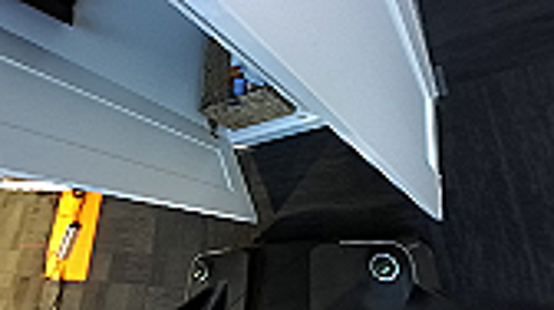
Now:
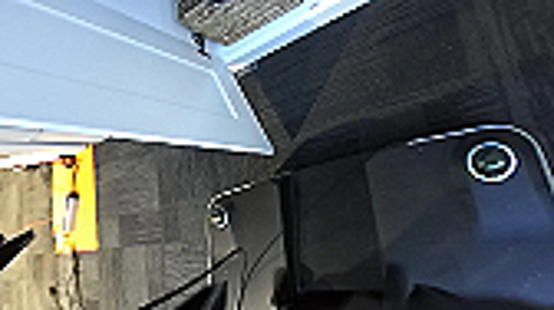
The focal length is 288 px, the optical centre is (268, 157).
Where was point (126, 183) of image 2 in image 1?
[127, 223]
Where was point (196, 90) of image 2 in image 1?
[202, 167]
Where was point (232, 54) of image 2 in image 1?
[237, 137]
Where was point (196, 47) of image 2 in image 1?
[208, 130]
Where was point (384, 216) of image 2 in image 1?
[316, 293]
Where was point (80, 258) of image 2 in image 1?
[66, 287]
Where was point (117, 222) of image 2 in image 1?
[110, 258]
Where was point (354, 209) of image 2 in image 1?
[300, 284]
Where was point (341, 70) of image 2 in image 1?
[316, 168]
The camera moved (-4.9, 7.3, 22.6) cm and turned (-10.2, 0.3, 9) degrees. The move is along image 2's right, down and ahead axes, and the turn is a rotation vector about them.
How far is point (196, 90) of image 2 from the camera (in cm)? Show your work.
In image 1: (202, 167)
Lens distortion: small
Without the rotation = (202, 167) rotated by (10.2, -0.3, -9) degrees = (198, 126)
Parallax in y = 126 - 90 = 36 px
Pixels from centre = 126 - 157 = -31 px
Depth = (focal length * move down - pixels from centre * move ahead) / parallax = (288 * 7.3 - (-31) * 22.6) / 36 = (2102.4 - (-700.6)) / 36 = 2803 / 36 = 77.9 cm
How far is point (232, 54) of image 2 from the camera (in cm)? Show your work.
In image 1: (237, 137)
Lens distortion: small
Without the rotation = (237, 137) rotated by (10.2, -0.3, -9) degrees = (228, 90)
Parallax in y = 90 - 54 = 36 px
Pixels from centre = 90 - 157 = -67 px
Depth = (focal length * move down - pixels from centre * move ahead) / parallax = (288 * 7.3 - (-67) * 22.6) / 36 = (2102.4 - (-1514.2)) / 36 = 3616.6 / 36 = 100.5 cm
